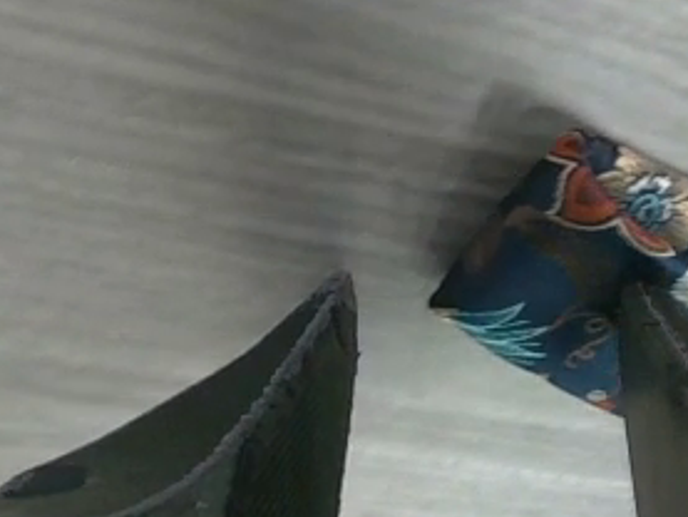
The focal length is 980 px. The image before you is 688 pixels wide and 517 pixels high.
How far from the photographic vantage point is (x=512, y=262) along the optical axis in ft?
0.475

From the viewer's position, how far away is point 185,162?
0.143 m

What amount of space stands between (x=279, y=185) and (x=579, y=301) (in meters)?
0.048

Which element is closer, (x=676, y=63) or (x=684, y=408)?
(x=684, y=408)

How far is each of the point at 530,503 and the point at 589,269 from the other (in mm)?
55

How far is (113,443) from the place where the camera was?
0.092 m

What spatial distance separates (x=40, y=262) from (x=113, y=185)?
0.015m

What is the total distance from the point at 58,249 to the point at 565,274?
0.072 metres

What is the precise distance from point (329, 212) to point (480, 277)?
0.025m

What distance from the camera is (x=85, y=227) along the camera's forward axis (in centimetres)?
14.5

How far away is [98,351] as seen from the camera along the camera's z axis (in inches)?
6.01

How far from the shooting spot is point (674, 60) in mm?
149

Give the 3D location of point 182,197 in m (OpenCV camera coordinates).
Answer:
(-0.022, -0.009, 0.145)

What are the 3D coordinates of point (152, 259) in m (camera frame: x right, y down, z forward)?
(-0.027, 0.000, 0.148)

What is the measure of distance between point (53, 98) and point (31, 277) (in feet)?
0.086

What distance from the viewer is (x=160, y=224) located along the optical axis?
14.6 cm

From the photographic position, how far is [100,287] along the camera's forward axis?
0.487 ft

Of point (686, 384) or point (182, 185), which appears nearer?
point (686, 384)

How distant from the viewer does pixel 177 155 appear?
0.468ft

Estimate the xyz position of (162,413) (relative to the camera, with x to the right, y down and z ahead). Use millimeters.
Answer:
(-17, 15, 100)

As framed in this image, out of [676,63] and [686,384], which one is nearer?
[686,384]
